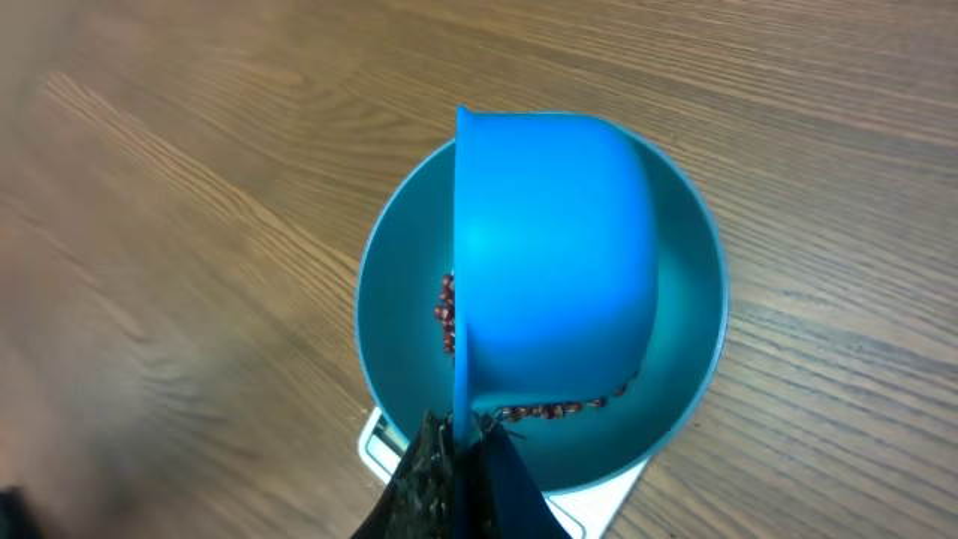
Prompt: What's the span of the scoop along its longest direction, in inches? Round it. Answer in a sentence.
Response: It measures roughly 3 inches.

Prompt: Estimate the real-world distance between the scale at (587, 508) and the round blue bowl at (580, 448). [inches] Round it. Answer in a sentence.
Response: My estimate is 2 inches.

Prompt: Tell which is farther away: the scale or the scoop. Answer in a sentence.
Response: The scale is the farther one.

